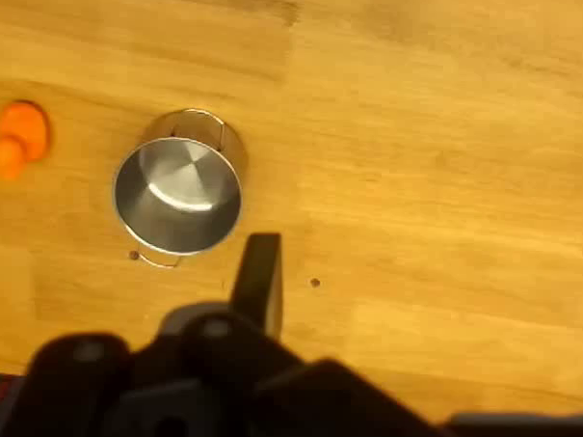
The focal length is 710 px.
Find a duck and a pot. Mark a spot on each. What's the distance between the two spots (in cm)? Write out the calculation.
Duck: at (23, 131), depth ≈ 53.2 cm
Pot: at (180, 196), depth ≈ 58.5 cm
Difference in the image plane ≈ 11.7 cm
Depth difference = 58.5 - 53.2 = 5.3 cm
Straight-line distance = √(difference in the image plane² + depth difference²) = √(11.7² + 5.3²) = 12.8 cm
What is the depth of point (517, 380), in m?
0.679
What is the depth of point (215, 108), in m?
0.556
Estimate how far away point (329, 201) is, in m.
0.593
